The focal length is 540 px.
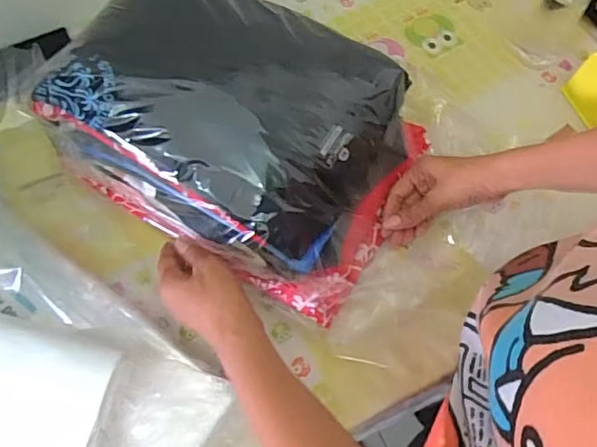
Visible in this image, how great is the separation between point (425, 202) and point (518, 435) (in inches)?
14.09

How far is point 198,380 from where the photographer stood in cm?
49.9

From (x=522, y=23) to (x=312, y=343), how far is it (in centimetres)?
51.6

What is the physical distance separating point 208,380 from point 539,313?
35.0cm

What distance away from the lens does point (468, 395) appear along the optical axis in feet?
1.189

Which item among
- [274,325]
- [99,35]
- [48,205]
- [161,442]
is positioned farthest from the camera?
[48,205]

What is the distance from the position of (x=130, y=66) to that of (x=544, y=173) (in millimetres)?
384

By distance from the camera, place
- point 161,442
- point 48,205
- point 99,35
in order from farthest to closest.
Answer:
point 48,205, point 99,35, point 161,442

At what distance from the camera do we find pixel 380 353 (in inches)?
21.12

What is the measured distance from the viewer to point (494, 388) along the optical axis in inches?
9.09

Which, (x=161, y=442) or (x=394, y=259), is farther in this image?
(x=394, y=259)

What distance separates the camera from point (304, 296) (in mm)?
537

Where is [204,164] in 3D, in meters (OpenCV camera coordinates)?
(-0.083, -0.052, 0.479)

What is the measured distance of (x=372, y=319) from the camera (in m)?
0.549

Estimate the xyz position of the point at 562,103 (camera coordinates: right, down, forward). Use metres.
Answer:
(0.329, -0.151, 0.649)

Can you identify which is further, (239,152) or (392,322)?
(392,322)

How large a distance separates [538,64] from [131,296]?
0.576 metres

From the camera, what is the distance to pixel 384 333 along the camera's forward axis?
543mm

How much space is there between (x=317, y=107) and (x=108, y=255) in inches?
11.14

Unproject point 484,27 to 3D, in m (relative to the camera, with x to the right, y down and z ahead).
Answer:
(0.253, -0.267, 0.709)

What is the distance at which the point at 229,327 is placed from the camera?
16.23 inches

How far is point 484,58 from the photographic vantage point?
691 millimetres

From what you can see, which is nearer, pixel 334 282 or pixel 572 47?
pixel 334 282
